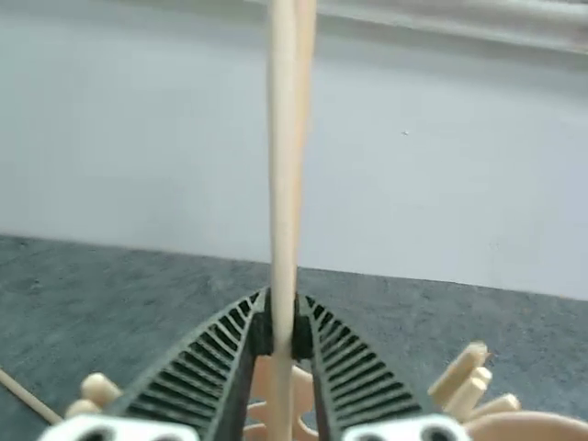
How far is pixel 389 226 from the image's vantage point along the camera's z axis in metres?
0.492

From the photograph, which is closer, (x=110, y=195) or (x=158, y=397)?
(x=158, y=397)

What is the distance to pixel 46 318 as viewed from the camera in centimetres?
38.1

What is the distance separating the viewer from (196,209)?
0.473 meters

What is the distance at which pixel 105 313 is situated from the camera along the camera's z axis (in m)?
0.393

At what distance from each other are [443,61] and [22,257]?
46.3cm

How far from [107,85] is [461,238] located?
41.7 cm

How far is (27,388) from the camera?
0.323 metres

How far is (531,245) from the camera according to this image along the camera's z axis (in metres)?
0.503

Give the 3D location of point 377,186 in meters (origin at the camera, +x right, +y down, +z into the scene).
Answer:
(0.097, -0.034, 0.464)

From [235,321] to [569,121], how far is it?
0.441 m

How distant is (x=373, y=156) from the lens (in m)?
0.444

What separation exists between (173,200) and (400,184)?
0.826 feet

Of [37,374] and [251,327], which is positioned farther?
[37,374]

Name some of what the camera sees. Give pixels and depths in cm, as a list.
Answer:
- pale wall (139, 139): 42.8 cm

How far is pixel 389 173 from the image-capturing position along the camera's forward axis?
17.90 inches

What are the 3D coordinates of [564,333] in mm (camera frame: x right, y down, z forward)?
(288, 123, 439)

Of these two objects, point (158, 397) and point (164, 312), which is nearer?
point (158, 397)
